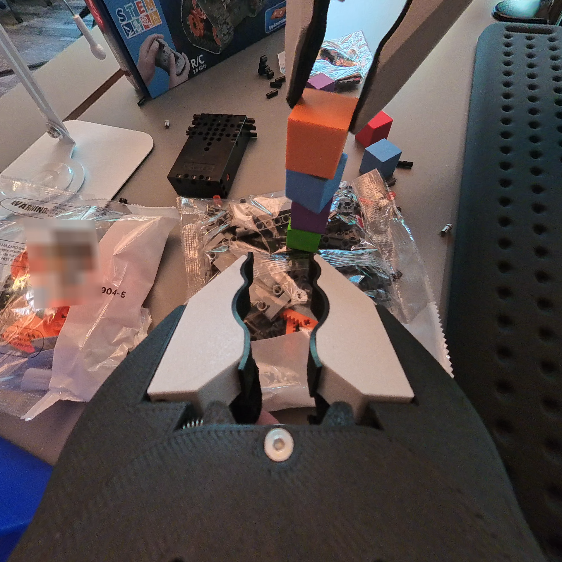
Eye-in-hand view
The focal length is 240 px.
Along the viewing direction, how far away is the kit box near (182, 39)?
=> 316 mm.
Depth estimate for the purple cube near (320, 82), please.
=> 282 mm.
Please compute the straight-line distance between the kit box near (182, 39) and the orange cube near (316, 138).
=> 367 mm.
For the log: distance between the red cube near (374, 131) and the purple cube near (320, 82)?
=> 103 mm.
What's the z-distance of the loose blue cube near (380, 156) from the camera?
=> 223 mm.
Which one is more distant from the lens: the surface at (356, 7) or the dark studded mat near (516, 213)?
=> The surface at (356, 7).
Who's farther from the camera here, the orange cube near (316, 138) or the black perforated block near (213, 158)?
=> The black perforated block.
